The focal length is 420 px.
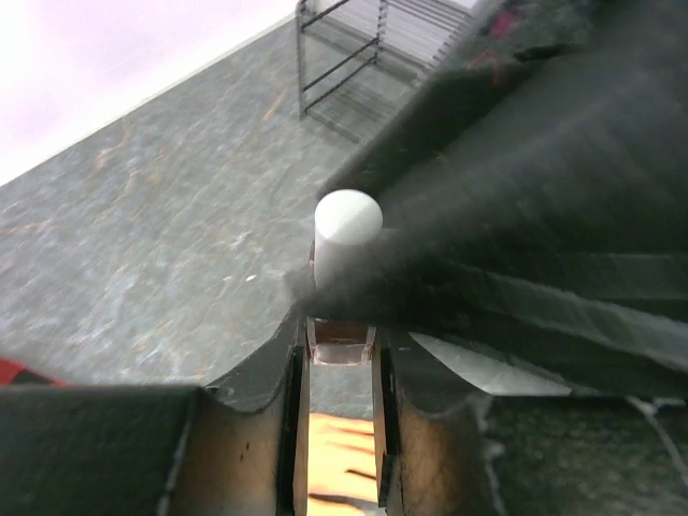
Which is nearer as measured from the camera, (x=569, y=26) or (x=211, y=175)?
(x=569, y=26)

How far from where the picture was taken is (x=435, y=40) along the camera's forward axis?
0.72m

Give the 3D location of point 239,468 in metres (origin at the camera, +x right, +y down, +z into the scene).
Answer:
(-0.014, 0.026, 0.052)

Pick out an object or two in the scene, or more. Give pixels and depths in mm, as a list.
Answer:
- tiny bottle (341, 342): 130 mm

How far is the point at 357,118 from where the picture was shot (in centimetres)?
65.0

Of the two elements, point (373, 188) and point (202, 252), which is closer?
point (373, 188)

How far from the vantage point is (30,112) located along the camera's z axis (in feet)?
1.82

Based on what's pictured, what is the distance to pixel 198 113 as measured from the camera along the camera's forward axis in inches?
25.36

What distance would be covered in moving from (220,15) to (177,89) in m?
0.16

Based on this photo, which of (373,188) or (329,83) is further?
(329,83)

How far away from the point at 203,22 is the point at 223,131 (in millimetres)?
222

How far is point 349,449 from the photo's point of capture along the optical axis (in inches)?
14.77

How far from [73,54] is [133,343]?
16.10 inches

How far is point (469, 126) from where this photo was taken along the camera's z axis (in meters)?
0.09

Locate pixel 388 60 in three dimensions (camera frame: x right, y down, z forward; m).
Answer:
(0.068, -0.349, 0.736)

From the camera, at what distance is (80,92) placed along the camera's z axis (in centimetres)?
59.2

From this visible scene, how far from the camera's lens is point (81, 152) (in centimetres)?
58.7

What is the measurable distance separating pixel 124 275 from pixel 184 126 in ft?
0.85
